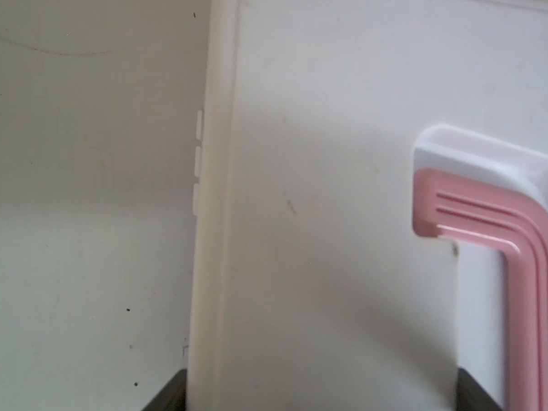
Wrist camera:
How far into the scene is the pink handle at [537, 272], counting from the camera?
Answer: about 8.7 centimetres
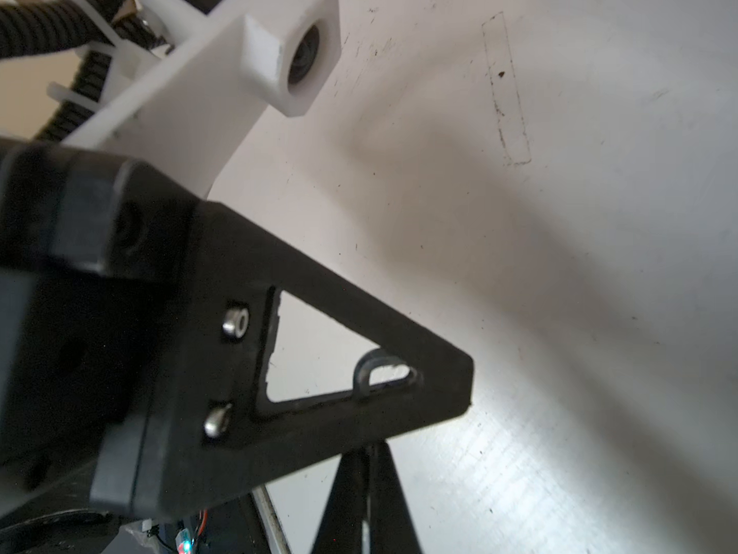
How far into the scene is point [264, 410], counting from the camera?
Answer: about 9.2 centimetres
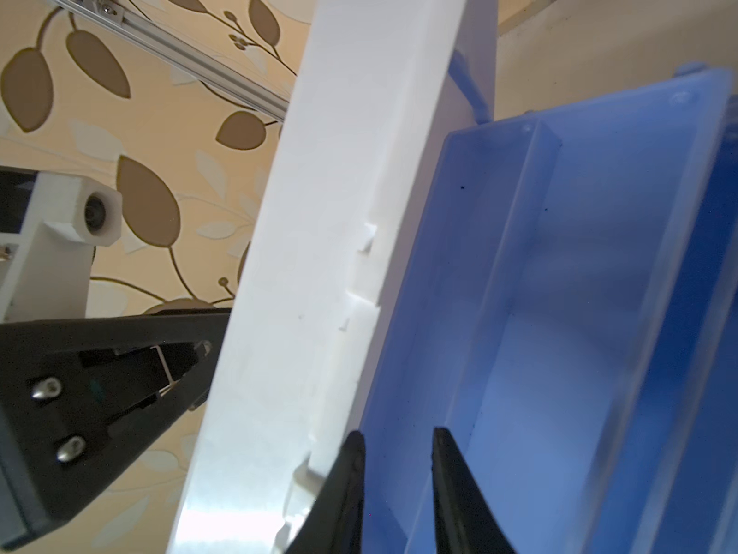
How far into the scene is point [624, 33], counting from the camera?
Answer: about 21.7 centimetres
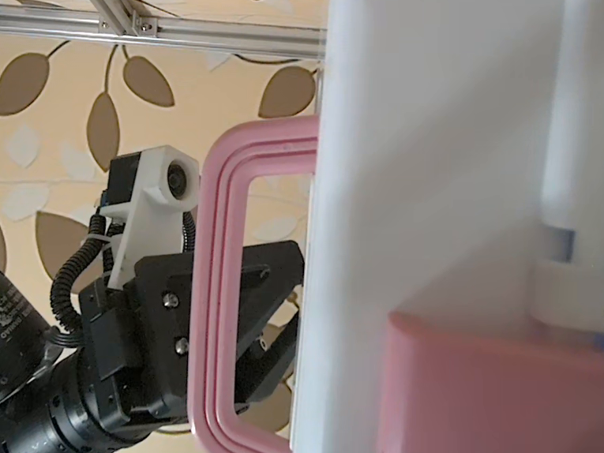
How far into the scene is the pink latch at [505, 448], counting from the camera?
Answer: about 10.2 centimetres
